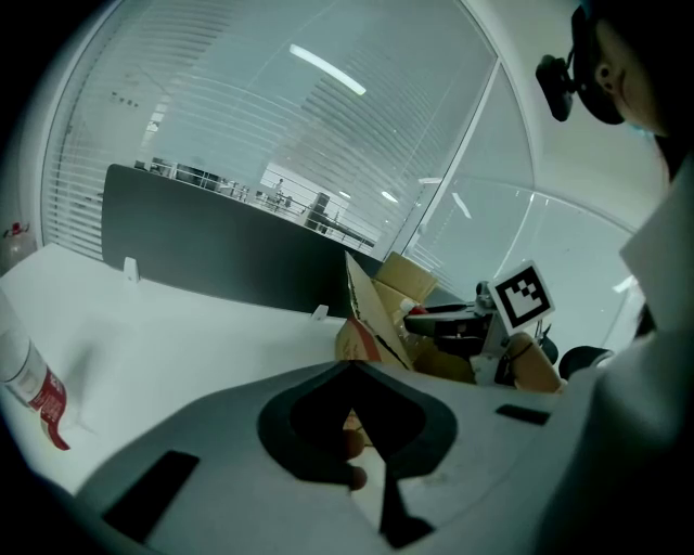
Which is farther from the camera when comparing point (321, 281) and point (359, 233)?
point (359, 233)

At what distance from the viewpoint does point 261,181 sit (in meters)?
0.344

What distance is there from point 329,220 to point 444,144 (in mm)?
518

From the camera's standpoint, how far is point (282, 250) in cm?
37.3

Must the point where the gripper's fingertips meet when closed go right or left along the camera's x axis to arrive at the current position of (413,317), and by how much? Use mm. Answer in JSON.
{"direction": "right", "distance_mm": 81}

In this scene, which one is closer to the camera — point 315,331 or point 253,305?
point 253,305

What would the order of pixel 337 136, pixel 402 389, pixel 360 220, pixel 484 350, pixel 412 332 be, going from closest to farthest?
pixel 402 389 → pixel 484 350 → pixel 412 332 → pixel 337 136 → pixel 360 220

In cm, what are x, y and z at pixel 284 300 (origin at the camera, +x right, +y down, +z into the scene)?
(-18.8, 6.5, 44.2)

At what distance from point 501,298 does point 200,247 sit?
519 mm

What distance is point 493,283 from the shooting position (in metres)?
0.146

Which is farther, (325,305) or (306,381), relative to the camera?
(325,305)

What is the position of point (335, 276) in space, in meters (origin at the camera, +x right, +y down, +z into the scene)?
(-0.045, -0.003, 0.475)

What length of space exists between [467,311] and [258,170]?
50.9cm

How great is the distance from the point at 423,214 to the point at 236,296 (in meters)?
0.644

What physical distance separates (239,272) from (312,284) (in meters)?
0.195

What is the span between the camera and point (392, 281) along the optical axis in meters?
0.434

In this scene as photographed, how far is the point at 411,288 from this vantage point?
446mm

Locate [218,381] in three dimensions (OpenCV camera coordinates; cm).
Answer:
(-22.5, 17.5, 20.5)

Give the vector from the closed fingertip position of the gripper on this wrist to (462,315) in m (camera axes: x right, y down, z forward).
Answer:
(0.133, -0.005, 0.072)

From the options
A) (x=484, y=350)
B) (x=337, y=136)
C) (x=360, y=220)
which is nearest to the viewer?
(x=484, y=350)

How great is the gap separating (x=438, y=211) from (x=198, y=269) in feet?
2.616

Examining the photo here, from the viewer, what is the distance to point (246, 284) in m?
0.370

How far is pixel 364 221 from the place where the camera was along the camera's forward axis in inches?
20.00

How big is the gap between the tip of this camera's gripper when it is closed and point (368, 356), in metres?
0.156

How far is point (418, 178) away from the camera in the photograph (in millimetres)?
496

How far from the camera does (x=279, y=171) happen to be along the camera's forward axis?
34.9cm

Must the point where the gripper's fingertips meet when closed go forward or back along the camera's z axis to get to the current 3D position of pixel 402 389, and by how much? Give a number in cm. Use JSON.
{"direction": "back", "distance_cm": 4.5}
